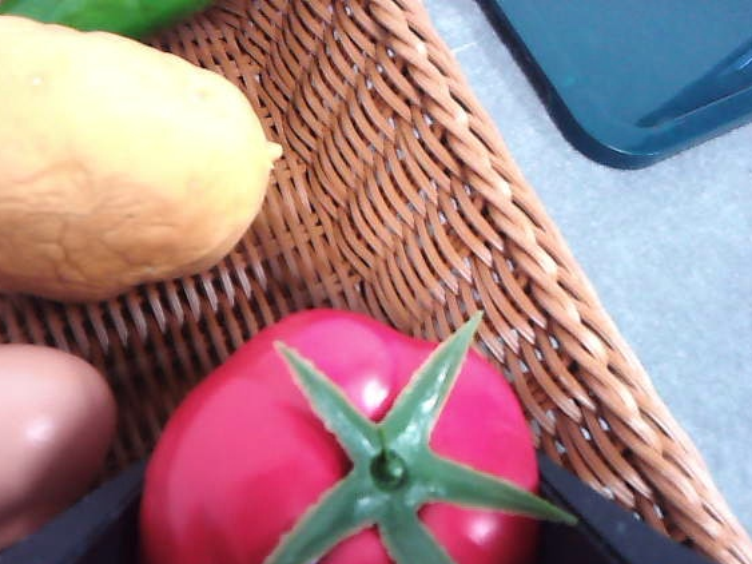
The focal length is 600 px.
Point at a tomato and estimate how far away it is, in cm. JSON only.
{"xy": [339, 488], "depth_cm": 8.7}
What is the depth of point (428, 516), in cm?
9.1
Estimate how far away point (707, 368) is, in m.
0.202
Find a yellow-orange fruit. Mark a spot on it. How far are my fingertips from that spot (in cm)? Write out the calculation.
Where the fingertips would meet: pixel (347, 467), depth: about 12.3 cm
Yellow-orange fruit: pixel (67, 153), depth: about 12.9 cm
Ahead = object depth - fingertip depth = 12.9 - 12.3 = 0.6 cm
Right of the fingertips: about -5.9 cm
Down from the fingertips: about -6.5 cm
Straight-line distance = sqrt(ahead^2 + right^2 + down^2) = sqrt(0.6^2 + (-5.9)^2 + (-6.5)^2) = 8.8 cm
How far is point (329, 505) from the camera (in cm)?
8.6
